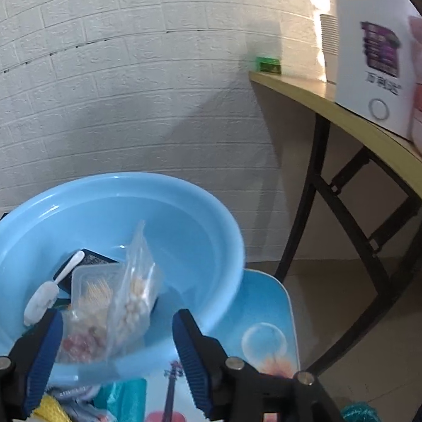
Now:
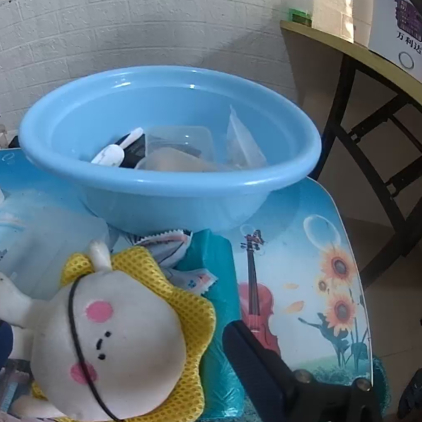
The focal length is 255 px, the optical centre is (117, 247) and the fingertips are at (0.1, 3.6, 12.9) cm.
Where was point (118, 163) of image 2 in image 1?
[54, 299]
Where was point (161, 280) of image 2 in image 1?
out of view
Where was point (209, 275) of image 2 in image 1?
[108, 417]
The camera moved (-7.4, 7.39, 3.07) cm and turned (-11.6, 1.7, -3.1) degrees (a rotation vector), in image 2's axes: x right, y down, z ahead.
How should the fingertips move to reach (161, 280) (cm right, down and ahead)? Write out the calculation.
In image 1: out of view, so can't triangulate
Depth ≈ 14.0 cm
Right of the camera = (x - centre x) * depth / focal length = (161 - 117) * 14.0 / 255 = 2.4 cm
Down from the camera = (y - centre y) * depth / focal length = (280 - 247) * 14.0 / 255 = 1.8 cm
From the fingertips = (right, down, depth) - fingertips = (2.4, 1.8, 14.0) - (0.1, 3.6, 12.9) = (2.3, -1.8, 1.1) cm
Would the fingertips close on that exact spot? maybe
